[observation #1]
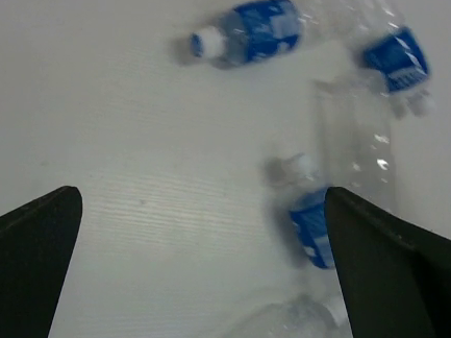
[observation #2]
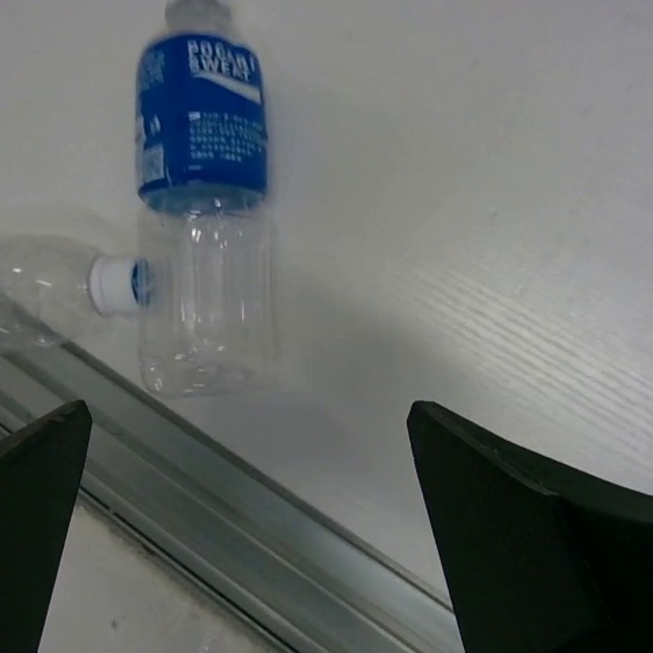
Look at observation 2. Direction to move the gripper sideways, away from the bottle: right.
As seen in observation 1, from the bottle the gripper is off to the left.
